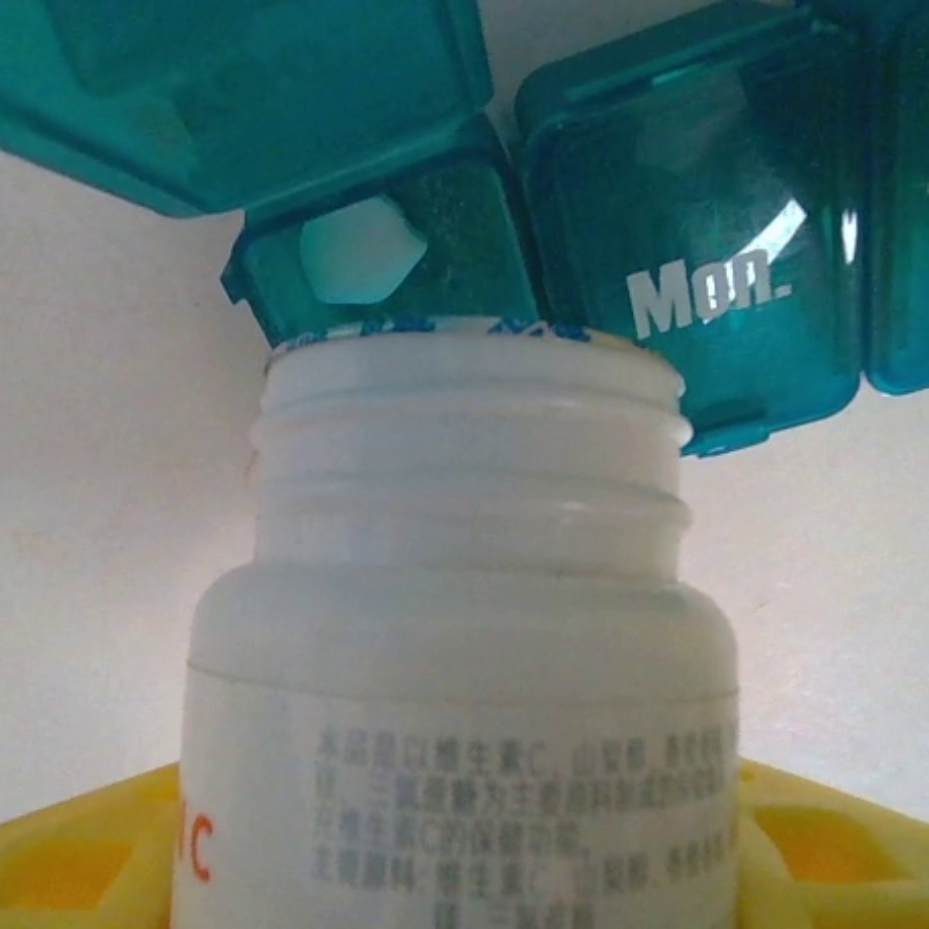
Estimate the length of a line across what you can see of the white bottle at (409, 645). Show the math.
Actual size ~ 4.4 cm
Endpoints: (191, 645), (735, 645)
Size in pixels = 735 - 191 = 544 px
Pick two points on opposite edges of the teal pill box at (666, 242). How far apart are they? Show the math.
Actual size ~ 3.1 cm
Endpoints: (546, 274), (857, 193)
Size in pixels = sqrt((857 - 546)**2 + (274 - 193)**2) = 321 px
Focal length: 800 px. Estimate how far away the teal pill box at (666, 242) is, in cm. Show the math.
Depth = focal length * actual size / size in pixels = 800 * 3.1 / 321 = 7.7 cm
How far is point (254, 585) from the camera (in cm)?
6.1
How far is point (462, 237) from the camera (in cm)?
7.7
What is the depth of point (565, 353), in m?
0.059
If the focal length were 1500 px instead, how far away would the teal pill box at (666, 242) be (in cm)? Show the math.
Depth = focal length * actual size / size in pixels = 1500 * 3.1 / 321 = 14.5 cm
